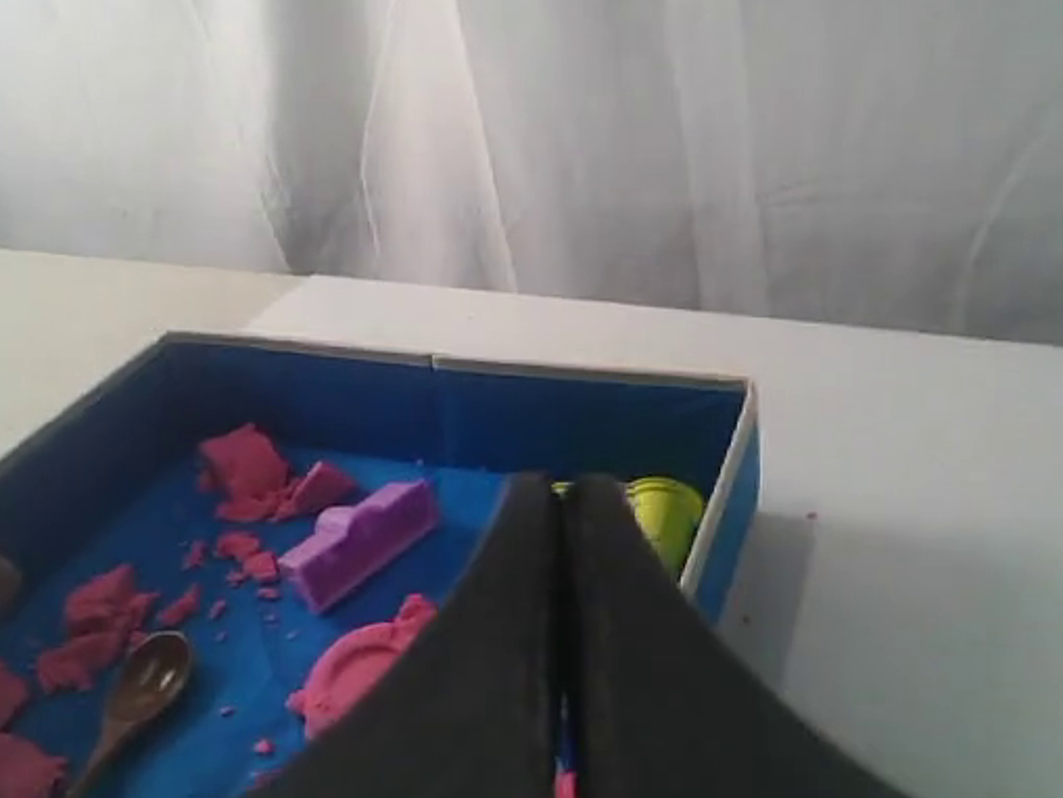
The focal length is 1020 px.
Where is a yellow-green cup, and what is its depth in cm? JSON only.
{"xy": [667, 512], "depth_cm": 56.9}
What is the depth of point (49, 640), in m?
0.570
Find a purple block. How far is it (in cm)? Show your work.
Pixel: (360, 544)
Endpoints: (294, 585), (429, 482)
Size in pixels = sqrt((429 - 294)^2 + (585 - 482)^2) = 170 px
True size: about 9.9 cm
Depth = focal length * true size / size in pixels = 1020 * 9.9 / 170 = 59.4 cm
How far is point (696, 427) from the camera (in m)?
0.618
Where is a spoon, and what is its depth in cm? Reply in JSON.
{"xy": [140, 694], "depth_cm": 52.1}
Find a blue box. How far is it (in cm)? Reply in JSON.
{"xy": [594, 395], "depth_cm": 62.8}
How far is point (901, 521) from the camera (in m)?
0.618
